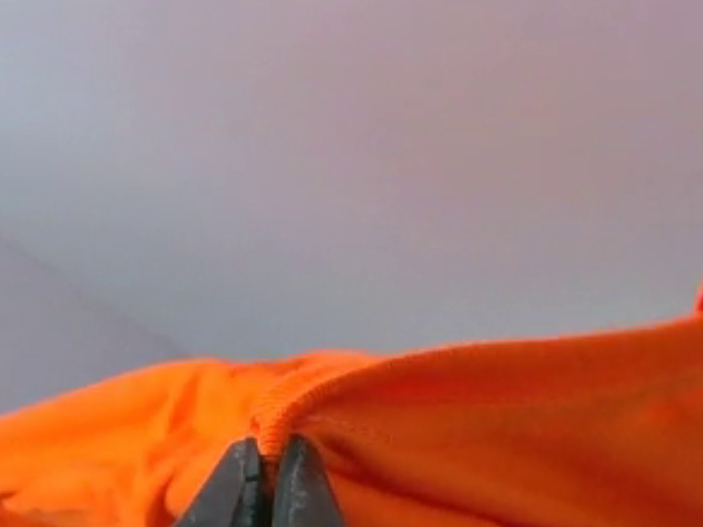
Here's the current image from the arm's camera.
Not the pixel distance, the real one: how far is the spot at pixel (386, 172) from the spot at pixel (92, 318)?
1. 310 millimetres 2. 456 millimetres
2
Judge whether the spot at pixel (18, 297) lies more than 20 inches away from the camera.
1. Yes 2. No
1
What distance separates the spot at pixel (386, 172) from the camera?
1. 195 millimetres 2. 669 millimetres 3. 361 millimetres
2
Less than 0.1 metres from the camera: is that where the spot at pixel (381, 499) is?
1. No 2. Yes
1
